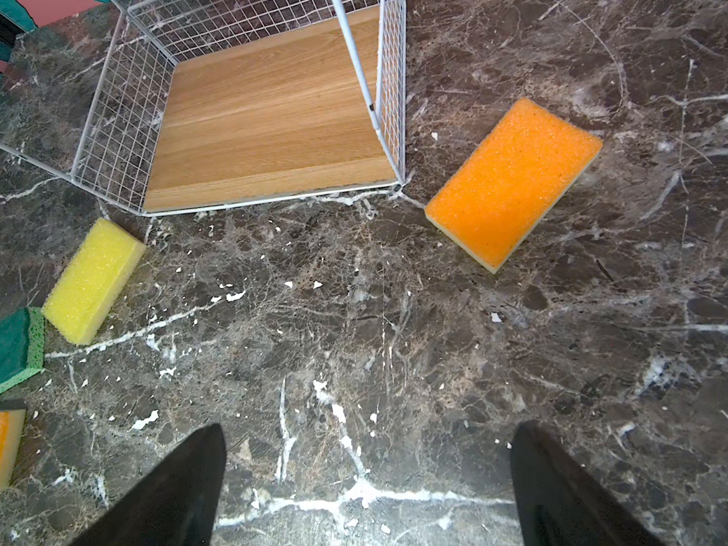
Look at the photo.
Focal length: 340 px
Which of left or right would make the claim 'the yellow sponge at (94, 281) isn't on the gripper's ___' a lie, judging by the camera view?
left
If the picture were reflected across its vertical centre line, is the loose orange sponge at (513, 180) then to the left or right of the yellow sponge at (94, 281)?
left
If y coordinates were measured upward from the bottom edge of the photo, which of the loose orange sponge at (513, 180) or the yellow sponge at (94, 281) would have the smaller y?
the yellow sponge
